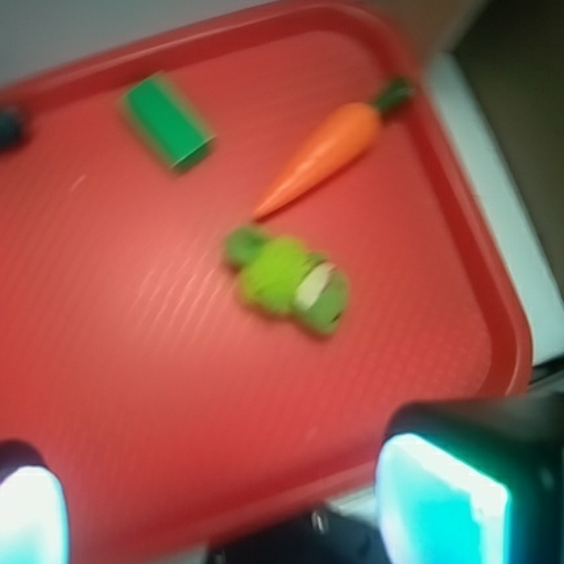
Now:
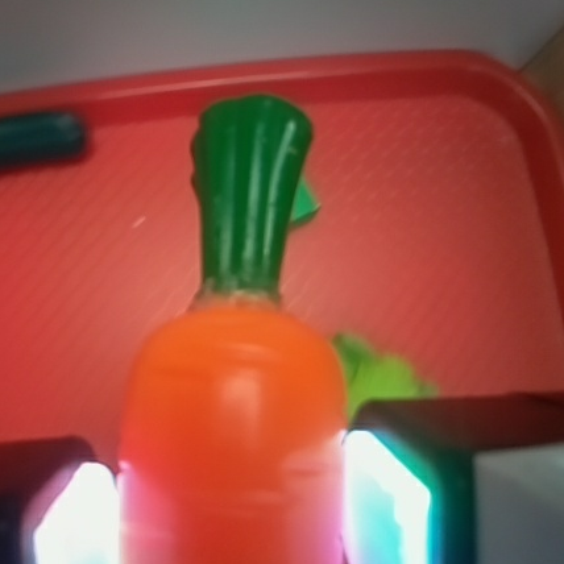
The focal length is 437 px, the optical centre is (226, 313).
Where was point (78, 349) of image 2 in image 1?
[53, 289]
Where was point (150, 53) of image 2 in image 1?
[63, 49]
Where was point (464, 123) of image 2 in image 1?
[325, 51]
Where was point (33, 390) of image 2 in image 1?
[24, 328]
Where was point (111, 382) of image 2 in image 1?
[84, 308]
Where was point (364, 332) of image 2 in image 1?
[275, 228]
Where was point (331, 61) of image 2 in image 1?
[206, 25]
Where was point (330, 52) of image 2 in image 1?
[203, 18]
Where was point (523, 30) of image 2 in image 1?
out of view
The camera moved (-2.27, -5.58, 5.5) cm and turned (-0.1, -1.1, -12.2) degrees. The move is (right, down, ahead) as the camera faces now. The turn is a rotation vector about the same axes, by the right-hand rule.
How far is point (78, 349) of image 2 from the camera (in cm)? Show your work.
In image 1: (53, 289)
Lens distortion: small
With the camera's turn undone = (53, 289) rotated by (0.1, 1.1, 12.2) degrees = (72, 254)
Disparity in y = 254 - 349 = -95 px
Pixels from centre = 254 - 313 = -59 px
Depth = (focal length * move down - pixels from centre * move ahead) / disparity = (437 * (-5.58) - (-59) * 5.5) / (-95) = (-2438.46 - (-324.5)) / (-95) = -2113.96 / (-95) = 22.3 cm
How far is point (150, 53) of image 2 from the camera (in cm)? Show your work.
In image 1: (63, 49)
Lens distortion: too large to triangulate
Estimated depth ≈ 21.5 cm
